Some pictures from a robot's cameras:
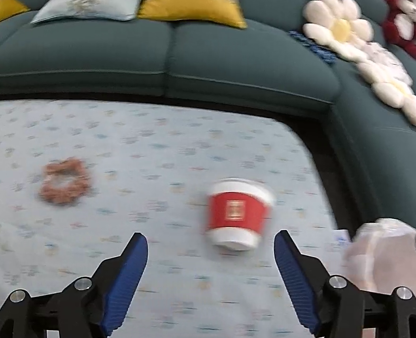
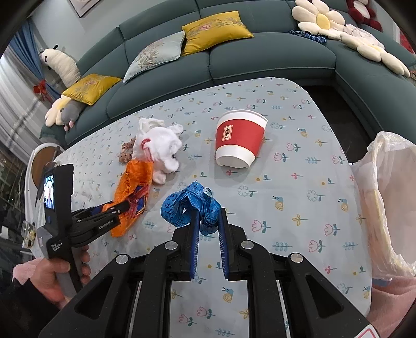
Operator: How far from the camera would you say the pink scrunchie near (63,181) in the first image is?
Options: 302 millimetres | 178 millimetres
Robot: 302 millimetres
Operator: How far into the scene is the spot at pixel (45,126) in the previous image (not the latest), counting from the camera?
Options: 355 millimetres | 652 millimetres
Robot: 355 millimetres
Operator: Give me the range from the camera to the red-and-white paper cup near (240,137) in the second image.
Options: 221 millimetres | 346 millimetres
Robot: 221 millimetres
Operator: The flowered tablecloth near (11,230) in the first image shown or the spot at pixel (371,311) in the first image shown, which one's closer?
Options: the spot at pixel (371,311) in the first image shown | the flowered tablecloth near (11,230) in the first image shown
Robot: the spot at pixel (371,311) in the first image shown
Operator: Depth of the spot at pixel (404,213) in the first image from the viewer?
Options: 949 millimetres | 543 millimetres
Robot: 543 millimetres
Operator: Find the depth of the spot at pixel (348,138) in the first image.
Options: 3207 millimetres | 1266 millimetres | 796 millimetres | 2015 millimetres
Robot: 796 millimetres
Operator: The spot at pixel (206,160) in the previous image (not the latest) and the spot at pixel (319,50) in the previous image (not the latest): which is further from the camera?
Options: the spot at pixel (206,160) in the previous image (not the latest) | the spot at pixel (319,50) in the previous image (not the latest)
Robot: the spot at pixel (319,50) in the previous image (not the latest)
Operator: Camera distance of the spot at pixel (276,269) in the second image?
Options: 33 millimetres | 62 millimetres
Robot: 62 millimetres
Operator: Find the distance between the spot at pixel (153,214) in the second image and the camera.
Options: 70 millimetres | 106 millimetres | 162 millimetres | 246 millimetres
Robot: 246 millimetres
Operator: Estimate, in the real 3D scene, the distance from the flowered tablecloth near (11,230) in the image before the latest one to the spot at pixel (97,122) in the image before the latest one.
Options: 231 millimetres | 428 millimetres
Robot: 231 millimetres
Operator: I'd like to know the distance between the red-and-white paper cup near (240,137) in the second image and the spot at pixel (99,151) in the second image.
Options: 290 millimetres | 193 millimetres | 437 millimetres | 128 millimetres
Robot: 437 millimetres
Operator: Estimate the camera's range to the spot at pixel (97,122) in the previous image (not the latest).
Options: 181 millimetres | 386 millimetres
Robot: 386 millimetres
